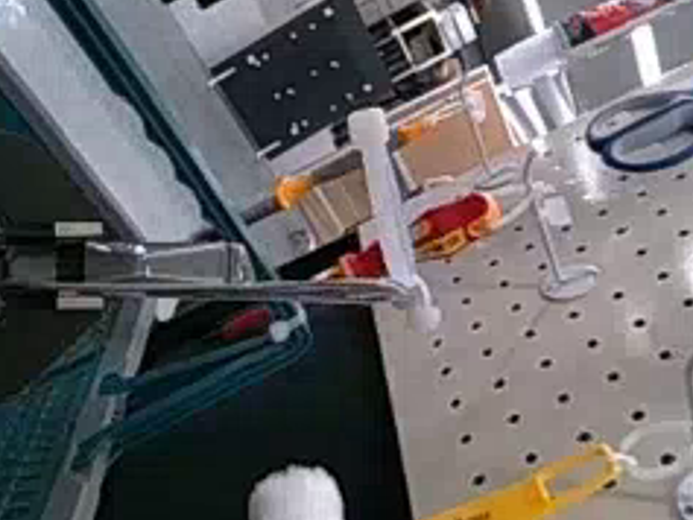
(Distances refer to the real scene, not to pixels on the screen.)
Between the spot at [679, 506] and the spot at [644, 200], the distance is 9.4 inches.
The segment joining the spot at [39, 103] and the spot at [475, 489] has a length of 13.1 inches.
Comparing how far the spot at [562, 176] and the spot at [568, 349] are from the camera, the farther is the spot at [562, 176].
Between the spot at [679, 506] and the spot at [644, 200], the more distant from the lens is the spot at [644, 200].
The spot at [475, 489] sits 12.7 inches from the camera.
